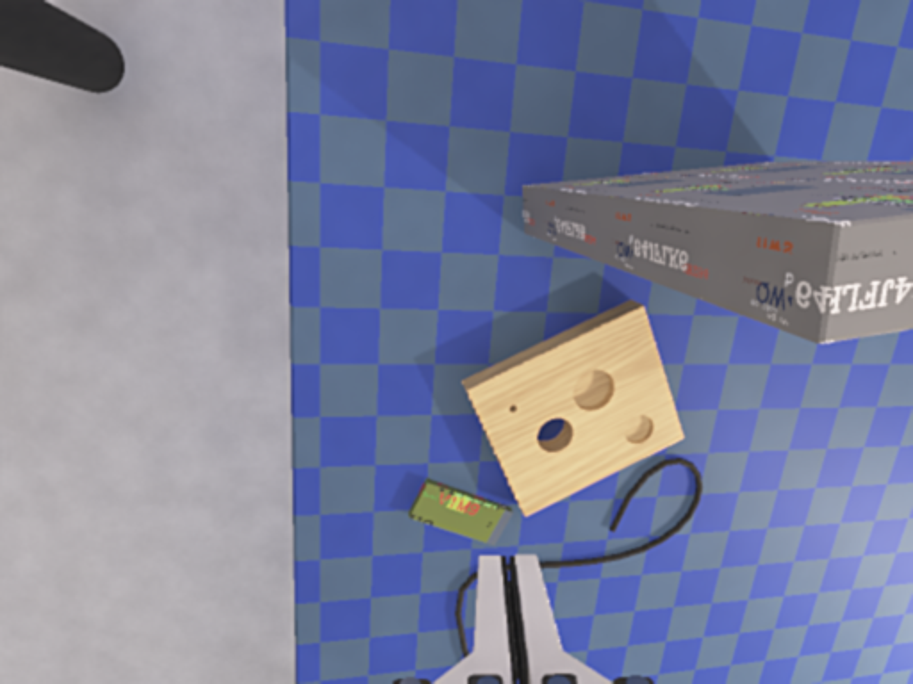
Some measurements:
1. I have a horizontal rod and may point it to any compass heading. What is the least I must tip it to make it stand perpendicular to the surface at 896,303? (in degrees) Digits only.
90
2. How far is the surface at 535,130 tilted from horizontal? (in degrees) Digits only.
0
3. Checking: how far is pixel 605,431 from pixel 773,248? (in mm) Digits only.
231
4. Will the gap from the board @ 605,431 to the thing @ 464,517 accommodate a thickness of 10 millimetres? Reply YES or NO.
NO
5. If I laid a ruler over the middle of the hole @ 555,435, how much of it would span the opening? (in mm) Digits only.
23
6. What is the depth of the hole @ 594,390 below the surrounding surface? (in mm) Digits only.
7
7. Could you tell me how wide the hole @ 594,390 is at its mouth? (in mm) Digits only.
27
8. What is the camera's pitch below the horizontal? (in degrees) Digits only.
69
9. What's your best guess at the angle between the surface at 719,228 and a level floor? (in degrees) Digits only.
90
